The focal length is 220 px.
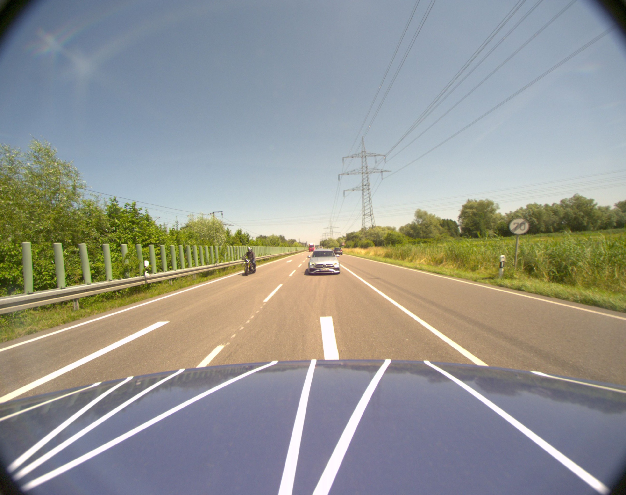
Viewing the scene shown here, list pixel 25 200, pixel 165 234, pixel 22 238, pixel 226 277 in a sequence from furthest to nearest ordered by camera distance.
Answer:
pixel 226 277 > pixel 165 234 > pixel 25 200 > pixel 22 238

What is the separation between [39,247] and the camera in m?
7.26

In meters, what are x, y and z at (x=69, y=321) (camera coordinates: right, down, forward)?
(-6.20, 1.80, 5.58)

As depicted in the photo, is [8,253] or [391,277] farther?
[391,277]

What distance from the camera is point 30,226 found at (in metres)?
7.53

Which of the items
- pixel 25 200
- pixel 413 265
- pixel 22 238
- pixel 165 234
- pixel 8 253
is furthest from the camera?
pixel 413 265

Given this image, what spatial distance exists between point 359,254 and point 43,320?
3661 centimetres

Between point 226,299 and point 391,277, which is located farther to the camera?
point 391,277

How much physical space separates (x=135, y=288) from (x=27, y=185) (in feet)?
15.3

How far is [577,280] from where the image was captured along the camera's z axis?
7.96 meters

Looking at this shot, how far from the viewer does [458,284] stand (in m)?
8.87

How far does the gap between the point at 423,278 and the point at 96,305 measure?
1278 cm

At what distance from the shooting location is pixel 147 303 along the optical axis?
738 cm

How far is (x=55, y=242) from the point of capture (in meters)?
8.68

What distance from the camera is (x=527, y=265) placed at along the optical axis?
993 cm

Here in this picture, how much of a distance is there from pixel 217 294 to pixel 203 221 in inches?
559

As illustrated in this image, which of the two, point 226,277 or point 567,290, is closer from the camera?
point 567,290

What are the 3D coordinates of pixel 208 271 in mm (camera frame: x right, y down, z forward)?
(-6307, 1264, 13111)

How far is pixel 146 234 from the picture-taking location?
11311 mm

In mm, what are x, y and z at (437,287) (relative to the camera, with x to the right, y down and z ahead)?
(4770, 1440, 8472)

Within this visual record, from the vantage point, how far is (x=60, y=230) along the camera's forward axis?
28.3 ft

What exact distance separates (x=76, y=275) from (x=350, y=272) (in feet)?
40.3

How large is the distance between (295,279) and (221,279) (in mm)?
4443
